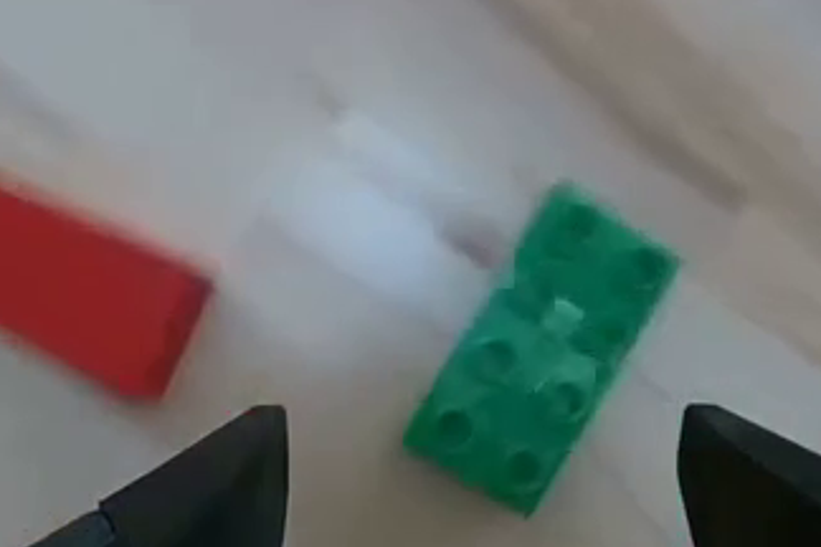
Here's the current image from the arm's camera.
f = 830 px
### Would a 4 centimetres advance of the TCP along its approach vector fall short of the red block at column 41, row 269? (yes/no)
yes

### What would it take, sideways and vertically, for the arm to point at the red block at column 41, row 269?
8.6 centimetres to the left; 0.3 centimetres up

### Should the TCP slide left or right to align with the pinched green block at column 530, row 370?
right

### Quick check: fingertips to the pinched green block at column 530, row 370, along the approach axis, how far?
5.5 centimetres

